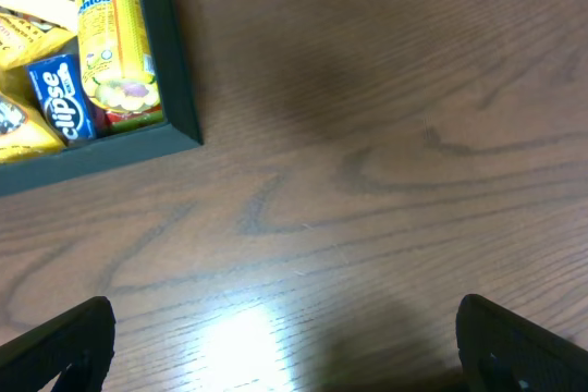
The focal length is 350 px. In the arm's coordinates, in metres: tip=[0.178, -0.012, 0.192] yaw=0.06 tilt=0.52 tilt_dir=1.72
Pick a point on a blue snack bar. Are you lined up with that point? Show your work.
Blue snack bar: pixel (56, 76)
Spot straight below the gripper: (293, 256)
Gap right in the picture ≈ -0.175 m
Gap up in the picture ≈ 0.134 m
Picture right, in the arm's axes = (cos(yaw), sin(yaw)) = (cos(0.06), sin(0.06)) = (0.998, 0.060)
Picture up, in the arm's axes = (-sin(yaw), cos(yaw)) = (-0.060, 0.998)
Move = gap right × picture right + gap up × picture up = -0.175 × (0.998, 0.060) + 0.134 × (-0.060, 0.998) = (-0.183, 0.123) m
Goal = tip + move = (0.178, -0.012) + (-0.183, 0.123) = (-0.005, 0.111) m
Length of the move = √((-0.183)² + 0.123²) = 0.220 m
Lined up (within 0.02 m)? 0.220 ≥ 0.02, so no
